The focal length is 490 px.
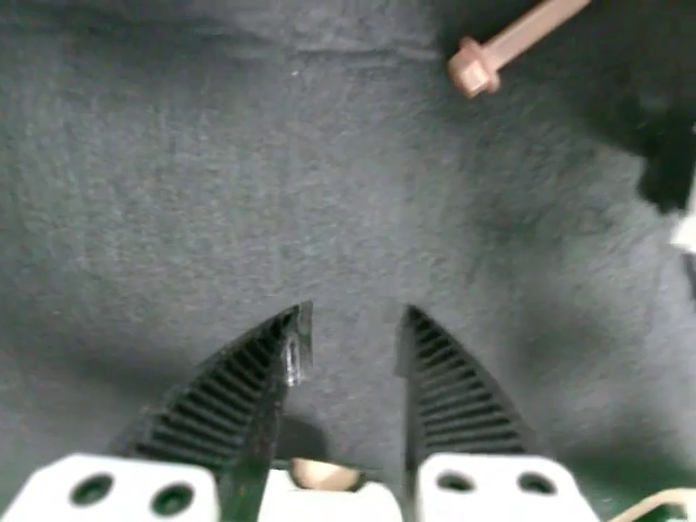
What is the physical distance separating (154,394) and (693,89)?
0.857 feet

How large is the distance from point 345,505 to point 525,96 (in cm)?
21.9

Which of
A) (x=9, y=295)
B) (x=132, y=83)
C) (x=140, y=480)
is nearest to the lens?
(x=140, y=480)

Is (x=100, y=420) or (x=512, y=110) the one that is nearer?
(x=512, y=110)

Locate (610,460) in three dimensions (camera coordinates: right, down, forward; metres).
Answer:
(0.138, 0.105, 0.259)

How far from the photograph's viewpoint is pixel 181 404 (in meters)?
0.092

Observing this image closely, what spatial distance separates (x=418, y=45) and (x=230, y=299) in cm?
12.8

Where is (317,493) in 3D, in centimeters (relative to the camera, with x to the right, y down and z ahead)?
(-1.7, 12.7, 26.8)

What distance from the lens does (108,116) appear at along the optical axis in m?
0.183

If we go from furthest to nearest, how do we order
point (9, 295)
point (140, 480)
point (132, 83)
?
point (9, 295)
point (132, 83)
point (140, 480)

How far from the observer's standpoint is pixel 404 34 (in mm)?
170

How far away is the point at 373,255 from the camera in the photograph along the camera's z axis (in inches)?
8.17

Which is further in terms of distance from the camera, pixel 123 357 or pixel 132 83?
pixel 123 357

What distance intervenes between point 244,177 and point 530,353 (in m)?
0.151

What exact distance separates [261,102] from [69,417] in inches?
7.32

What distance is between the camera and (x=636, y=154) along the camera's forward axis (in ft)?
0.619

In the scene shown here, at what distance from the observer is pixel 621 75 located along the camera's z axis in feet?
0.578

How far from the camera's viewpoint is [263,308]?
0.219 m

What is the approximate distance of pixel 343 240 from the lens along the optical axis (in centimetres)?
20.5

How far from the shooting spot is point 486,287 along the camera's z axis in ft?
0.703

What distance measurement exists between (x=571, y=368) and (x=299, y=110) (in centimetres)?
17.1

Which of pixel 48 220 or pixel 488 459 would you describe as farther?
pixel 48 220

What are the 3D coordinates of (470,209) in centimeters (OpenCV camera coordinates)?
(4.9, -2.1, 19.8)
